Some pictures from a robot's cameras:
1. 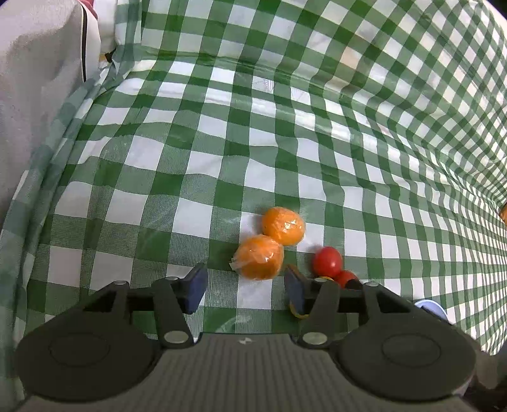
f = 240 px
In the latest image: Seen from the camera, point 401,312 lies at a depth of 66 mm.
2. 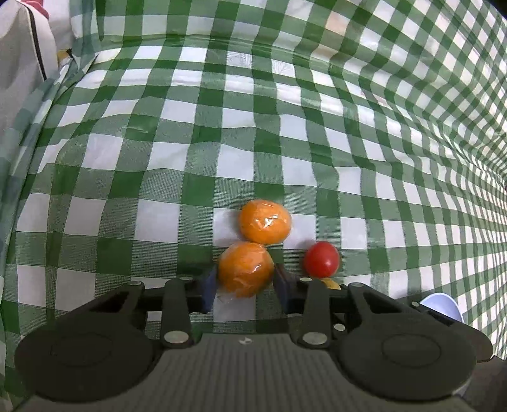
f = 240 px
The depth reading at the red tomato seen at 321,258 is 182 mm.
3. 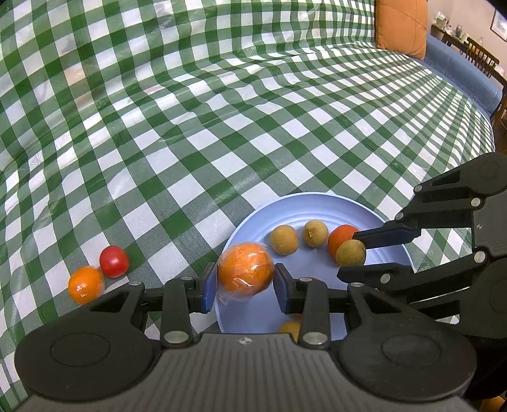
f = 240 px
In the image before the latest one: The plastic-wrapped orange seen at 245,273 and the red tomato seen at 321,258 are 78 mm apart.
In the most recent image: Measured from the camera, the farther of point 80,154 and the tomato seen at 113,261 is point 80,154.
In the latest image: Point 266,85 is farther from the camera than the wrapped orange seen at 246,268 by 244 mm.
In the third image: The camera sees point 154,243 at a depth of 226 mm.
